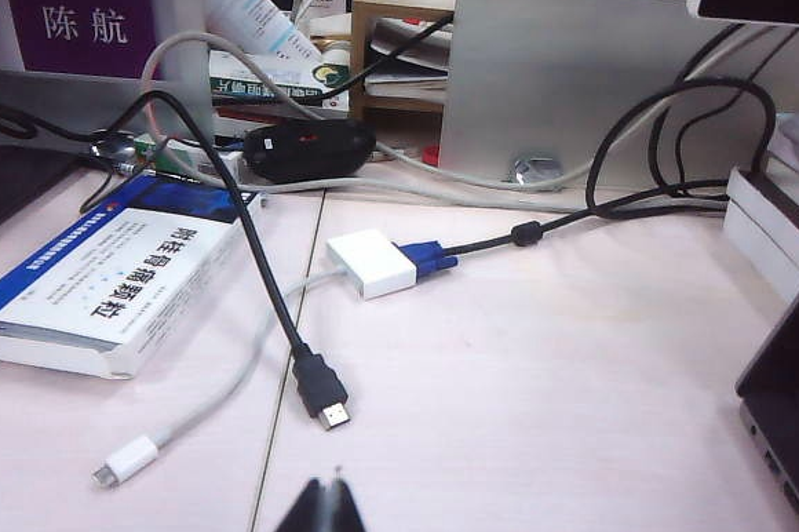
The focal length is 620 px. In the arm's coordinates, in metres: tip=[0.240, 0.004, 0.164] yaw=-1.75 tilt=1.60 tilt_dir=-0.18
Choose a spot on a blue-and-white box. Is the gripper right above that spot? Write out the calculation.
Blue-and-white box: at (108, 269)
Where the gripper would land: below the image
Offset right in the image ≈ -0.147 m
Offset up in the image ≈ 0.243 m
Image right, in the arm's axes = (cos(yaw), sin(yaw)) = (cos(-1.75), sin(-1.75)) = (-0.178, -0.984)
Image up, in the arm's axes = (-sin(yaw), cos(yaw)) = (0.984, -0.178)
Move = offset right × image right + offset up × image up = -0.147 × (-0.178, -0.984) + 0.243 × (0.984, -0.178) = (0.265, 0.101) m
Target = tip + move = (0.240, 0.004) + (0.265, 0.101) = (0.505, 0.105) m
Distance to move = √(0.265² + 0.101²) = 0.284 m
Lined up (within 0.02 m)? 0.284 ≥ 0.02, so no
